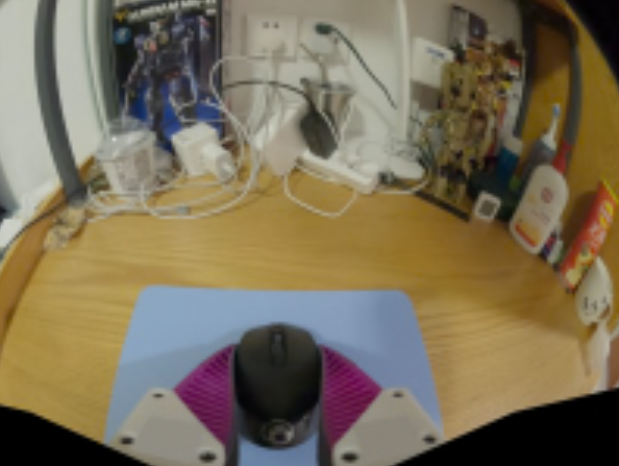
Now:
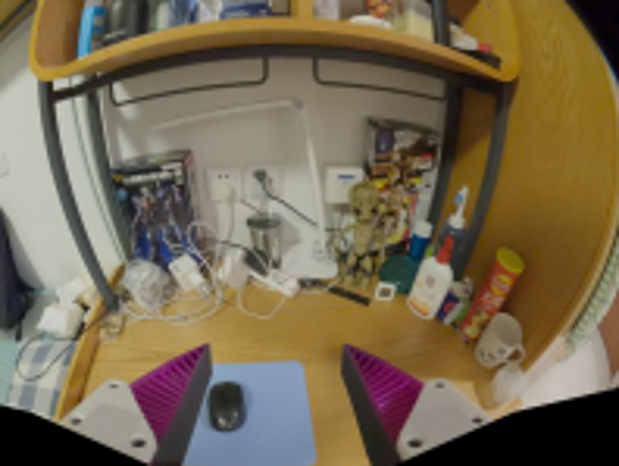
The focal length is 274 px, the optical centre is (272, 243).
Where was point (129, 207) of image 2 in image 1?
[128, 55]
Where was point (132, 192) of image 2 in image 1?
[137, 31]
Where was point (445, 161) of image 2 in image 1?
[528, 77]
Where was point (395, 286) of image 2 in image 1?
[499, 201]
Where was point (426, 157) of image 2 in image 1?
[514, 64]
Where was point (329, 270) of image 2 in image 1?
[412, 169]
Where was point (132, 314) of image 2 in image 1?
[102, 206]
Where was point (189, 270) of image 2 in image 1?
[203, 140]
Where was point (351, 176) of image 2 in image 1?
[441, 54]
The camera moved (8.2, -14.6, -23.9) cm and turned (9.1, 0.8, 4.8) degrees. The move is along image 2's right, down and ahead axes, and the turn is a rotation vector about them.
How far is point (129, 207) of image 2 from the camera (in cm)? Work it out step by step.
Same point in image 1: (128, 55)
Lens distortion: too large to triangulate
Estimated depth: about 58.9 cm
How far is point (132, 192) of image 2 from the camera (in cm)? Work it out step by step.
Same point in image 1: (137, 31)
Lens distortion: too large to triangulate
Estimated depth: about 56.8 cm
